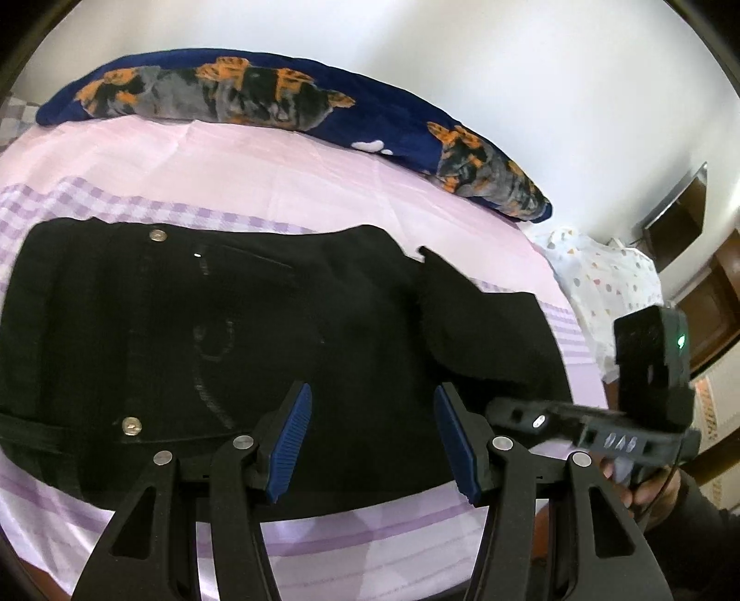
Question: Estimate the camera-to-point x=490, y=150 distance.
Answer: Point x=490, y=150 lies at roughly 461 mm from the camera.

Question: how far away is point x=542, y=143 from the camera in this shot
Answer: Along the camera's viewing axis, point x=542, y=143 is 558 mm out.

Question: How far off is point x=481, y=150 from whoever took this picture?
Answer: From the lens, point x=481, y=150 is about 451 mm away.

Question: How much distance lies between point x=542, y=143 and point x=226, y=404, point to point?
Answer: The vector from point x=542, y=143 to point x=226, y=404 has a length of 839 mm.

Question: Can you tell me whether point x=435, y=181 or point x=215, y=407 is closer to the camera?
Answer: Of point x=215, y=407 and point x=435, y=181, the one nearer the lens is point x=215, y=407.

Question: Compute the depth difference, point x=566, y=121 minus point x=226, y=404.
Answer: The camera's distance to point x=566, y=121 is greater than its distance to point x=226, y=404 by 344 mm.

